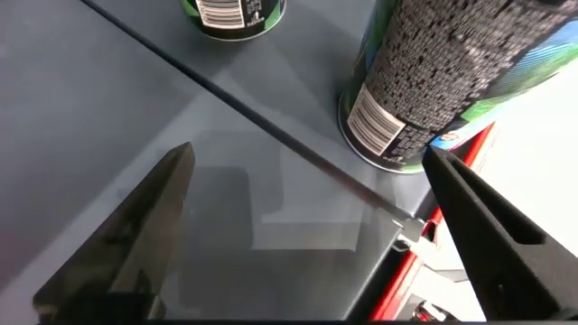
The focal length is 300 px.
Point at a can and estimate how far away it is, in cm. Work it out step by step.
Position in the image: (229, 19)
Edges: (192, 20), (279, 20)
Apparent size = 279 − 192 = 87 px
Actual size ≈ 5.4 cm
Distance = focal length × actual size / apparent size = 300 × 5.4 / 87 = 18.6 cm
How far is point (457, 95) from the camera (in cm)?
9.7
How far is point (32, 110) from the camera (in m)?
0.170
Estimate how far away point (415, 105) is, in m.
0.109
